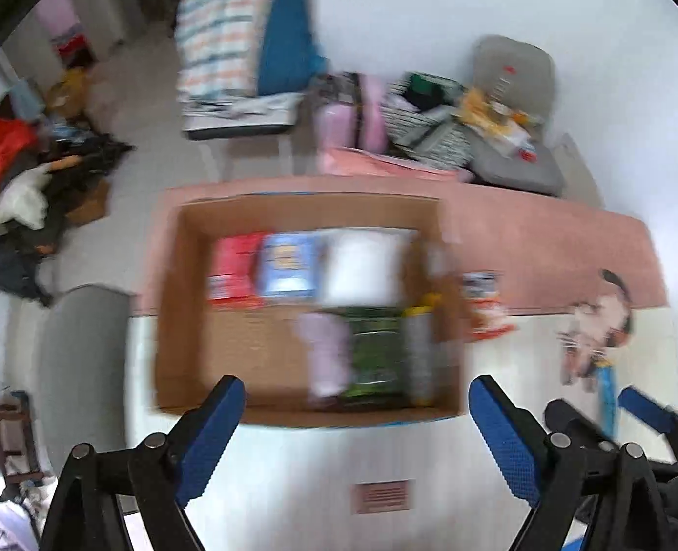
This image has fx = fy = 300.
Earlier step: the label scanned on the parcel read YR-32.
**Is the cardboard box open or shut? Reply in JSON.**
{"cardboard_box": "open"}

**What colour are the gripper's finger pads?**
The gripper's finger pads are blue.

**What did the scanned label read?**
The scanned label read YR-32.

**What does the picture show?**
A robot gripper is held over a table with a box of assorted packaged items, with chairs and household clutter around it.

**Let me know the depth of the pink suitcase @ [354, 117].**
The camera is 88.8cm from the pink suitcase @ [354, 117].

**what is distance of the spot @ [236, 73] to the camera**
I'd say 81.3cm.

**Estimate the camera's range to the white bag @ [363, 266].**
Roughly 36.3cm.

